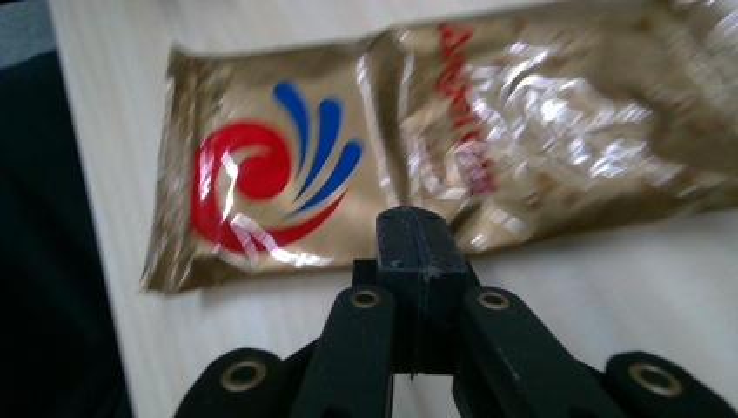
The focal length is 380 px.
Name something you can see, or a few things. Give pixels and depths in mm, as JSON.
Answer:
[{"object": "packet", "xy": [392, 147], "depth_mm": 143}]

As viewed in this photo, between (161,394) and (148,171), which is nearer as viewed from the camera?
(161,394)

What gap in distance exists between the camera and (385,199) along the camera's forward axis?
0.138 meters

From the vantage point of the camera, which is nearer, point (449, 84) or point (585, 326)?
point (585, 326)

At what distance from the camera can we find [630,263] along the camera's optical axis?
0.398ft

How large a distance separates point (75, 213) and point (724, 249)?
0.301m

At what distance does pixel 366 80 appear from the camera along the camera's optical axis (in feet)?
0.498

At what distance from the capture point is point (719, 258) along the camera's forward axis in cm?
11.8

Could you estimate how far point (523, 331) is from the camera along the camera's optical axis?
0.061 metres

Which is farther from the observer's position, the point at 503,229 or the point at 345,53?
the point at 345,53

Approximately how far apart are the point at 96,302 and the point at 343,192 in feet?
0.532

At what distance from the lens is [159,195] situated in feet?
0.492

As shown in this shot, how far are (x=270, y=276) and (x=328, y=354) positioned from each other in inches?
3.34

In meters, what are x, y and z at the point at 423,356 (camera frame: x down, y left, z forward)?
(0.031, -0.011, 0.078)

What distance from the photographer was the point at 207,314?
134mm

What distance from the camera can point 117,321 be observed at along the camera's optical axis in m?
0.138

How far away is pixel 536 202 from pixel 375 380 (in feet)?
0.321

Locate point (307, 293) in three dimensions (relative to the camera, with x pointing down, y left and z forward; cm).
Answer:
(3.0, 2.1, 13.2)
